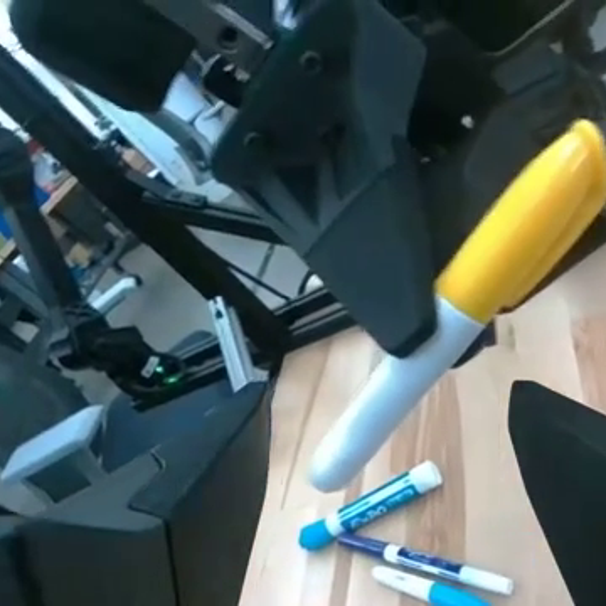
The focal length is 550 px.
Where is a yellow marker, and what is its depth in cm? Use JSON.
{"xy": [541, 216], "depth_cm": 9.4}
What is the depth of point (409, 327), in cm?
10.0
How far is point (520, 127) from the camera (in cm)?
15.2
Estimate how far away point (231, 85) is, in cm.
14.4
